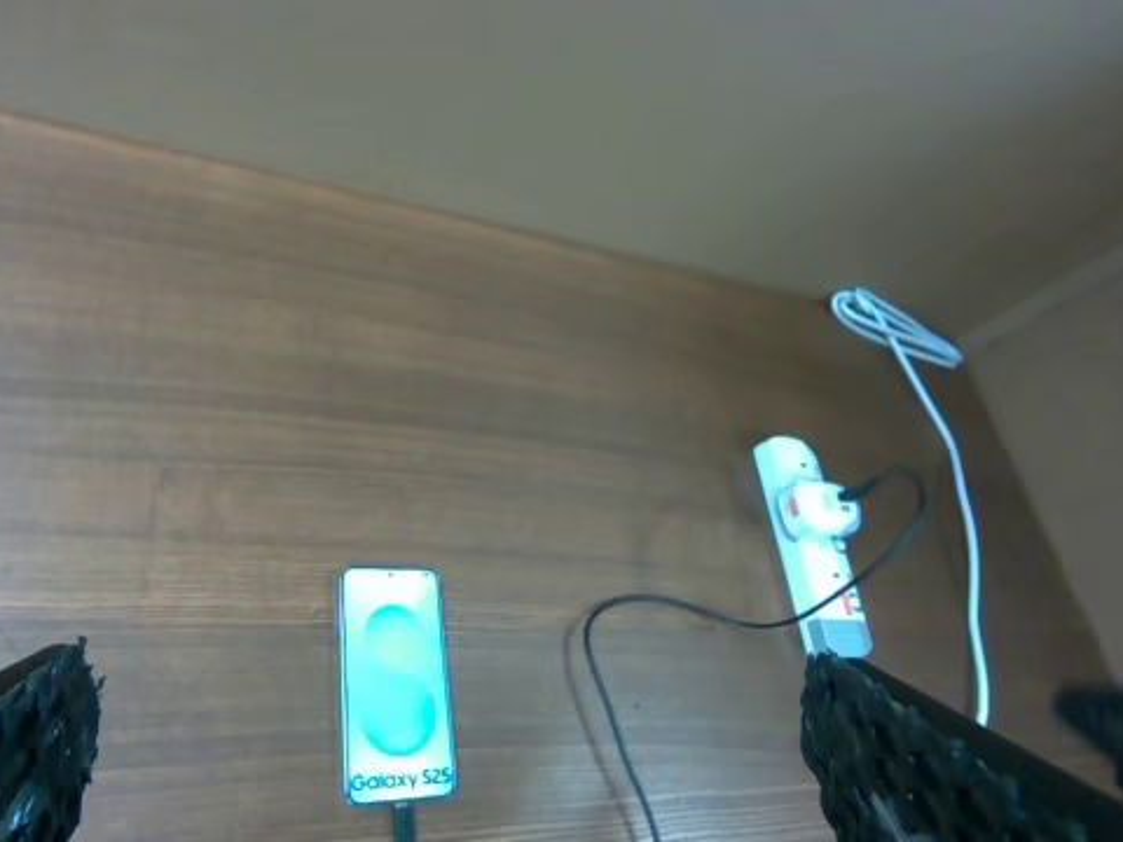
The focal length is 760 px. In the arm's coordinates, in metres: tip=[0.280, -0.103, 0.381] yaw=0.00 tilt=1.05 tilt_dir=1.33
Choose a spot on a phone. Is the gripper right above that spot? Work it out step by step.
Phone: at (394, 642)
Spot straight below the gripper: (181, 828)
Gap right in the picture ≈ 0.112 m
Gap up in the picture ≈ 0.113 m
Picture right, in the arm's axes = (cos(yaw), sin(yaw)) = (cos(0.00), sin(0.00)) = (1.000, 0.000)
Picture up, in the arm's axes = (-sin(yaw), cos(yaw)) = (0.000, 1.000)
Move = gap right * picture right + gap up * picture up = 0.112 * (1.000, 0.000) + 0.113 * (0.000, 1.000) = (0.112, 0.113) m
New position = tip + move = (0.280, -0.103) + (0.112, 0.113) = (0.392, 0.010) m
Length of the move = sqrt(0.112^2 + 0.113^2) = 0.159 m
Lined up (within 0.02 m)? 0.159 >= 0.02, so no
